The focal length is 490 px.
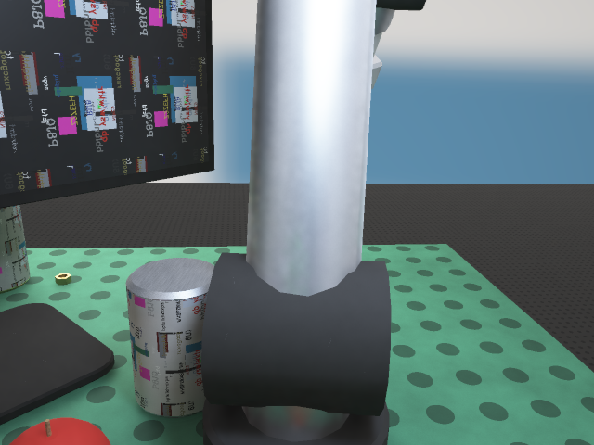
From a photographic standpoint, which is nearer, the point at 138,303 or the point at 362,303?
the point at 362,303

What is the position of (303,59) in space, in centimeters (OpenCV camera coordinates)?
(0.4, -9.7, 29.2)

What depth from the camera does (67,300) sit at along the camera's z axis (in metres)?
0.57

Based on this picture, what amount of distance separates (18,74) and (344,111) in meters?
0.28

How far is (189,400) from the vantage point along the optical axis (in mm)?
383

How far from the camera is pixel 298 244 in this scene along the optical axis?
29.8 centimetres

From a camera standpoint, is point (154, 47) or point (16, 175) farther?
point (154, 47)

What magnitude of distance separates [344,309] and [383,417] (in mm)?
105

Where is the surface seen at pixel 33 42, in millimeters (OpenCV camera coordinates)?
(-215, -148, 401)

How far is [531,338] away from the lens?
1.712 feet

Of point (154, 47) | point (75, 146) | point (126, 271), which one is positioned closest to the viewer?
point (75, 146)

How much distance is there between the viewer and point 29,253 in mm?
696

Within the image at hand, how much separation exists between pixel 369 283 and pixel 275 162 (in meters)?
0.10

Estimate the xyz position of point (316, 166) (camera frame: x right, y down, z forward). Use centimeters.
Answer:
(1.2, -3.4, 29.5)

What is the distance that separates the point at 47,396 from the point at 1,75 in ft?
0.85

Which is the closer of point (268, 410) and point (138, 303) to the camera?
point (268, 410)

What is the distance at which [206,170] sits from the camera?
570mm

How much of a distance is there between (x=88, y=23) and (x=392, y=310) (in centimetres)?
42.8

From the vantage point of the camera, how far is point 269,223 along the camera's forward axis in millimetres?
304

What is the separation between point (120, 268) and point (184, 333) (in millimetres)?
334

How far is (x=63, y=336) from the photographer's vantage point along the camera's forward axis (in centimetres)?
47.5

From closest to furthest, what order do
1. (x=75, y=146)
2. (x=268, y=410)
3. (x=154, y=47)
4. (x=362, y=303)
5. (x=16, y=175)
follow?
(x=362, y=303)
(x=268, y=410)
(x=16, y=175)
(x=75, y=146)
(x=154, y=47)

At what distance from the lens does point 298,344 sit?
0.29 metres
